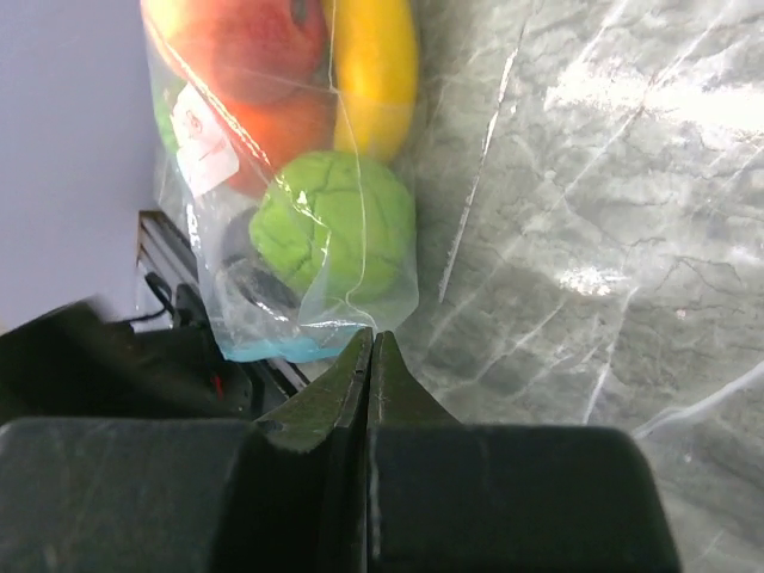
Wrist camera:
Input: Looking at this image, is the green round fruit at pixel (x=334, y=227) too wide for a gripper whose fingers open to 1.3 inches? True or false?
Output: True.
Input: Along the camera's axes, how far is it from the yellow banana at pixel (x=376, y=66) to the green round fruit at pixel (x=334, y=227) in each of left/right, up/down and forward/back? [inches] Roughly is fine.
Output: 1 inch left, then 3 inches down, then 0 inches back.
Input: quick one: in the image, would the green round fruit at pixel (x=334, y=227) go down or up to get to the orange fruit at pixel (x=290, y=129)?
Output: Up.
